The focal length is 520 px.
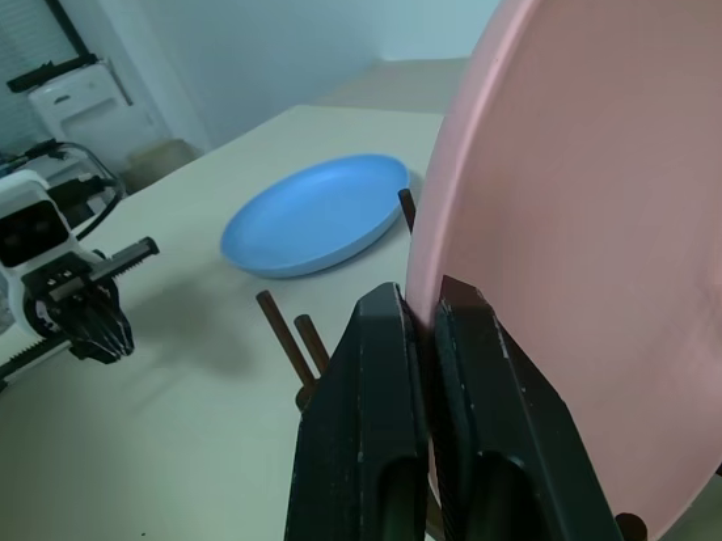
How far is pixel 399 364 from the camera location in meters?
0.068

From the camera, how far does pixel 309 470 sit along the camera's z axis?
0.199ft

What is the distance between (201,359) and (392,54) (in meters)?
0.704

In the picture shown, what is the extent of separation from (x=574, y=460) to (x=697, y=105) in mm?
125

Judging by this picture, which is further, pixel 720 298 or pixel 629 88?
pixel 720 298

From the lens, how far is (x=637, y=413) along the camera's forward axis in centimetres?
16.2

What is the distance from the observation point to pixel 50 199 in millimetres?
318

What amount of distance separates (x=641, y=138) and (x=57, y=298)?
324 millimetres

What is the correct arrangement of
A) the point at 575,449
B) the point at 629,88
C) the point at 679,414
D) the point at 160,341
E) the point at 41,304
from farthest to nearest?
the point at 160,341, the point at 41,304, the point at 679,414, the point at 629,88, the point at 575,449

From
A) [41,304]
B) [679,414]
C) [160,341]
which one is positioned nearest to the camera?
[679,414]

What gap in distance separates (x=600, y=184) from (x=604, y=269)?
25 mm

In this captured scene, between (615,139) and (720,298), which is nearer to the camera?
(615,139)

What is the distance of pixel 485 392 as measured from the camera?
0.066 meters

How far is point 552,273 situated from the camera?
0.124 m

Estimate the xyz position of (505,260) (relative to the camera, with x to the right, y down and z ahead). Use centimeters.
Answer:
(3.1, -0.2, 11.2)

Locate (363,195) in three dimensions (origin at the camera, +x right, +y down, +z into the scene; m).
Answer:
(0.003, -0.078, 0.541)

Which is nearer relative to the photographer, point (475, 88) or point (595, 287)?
point (475, 88)

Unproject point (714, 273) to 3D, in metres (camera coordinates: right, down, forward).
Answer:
(0.121, 0.001, 0.175)

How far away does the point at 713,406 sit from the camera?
0.179m

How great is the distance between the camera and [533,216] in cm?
11.5

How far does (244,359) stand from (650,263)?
0.314 m

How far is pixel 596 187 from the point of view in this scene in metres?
0.126

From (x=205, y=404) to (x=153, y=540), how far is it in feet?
0.327
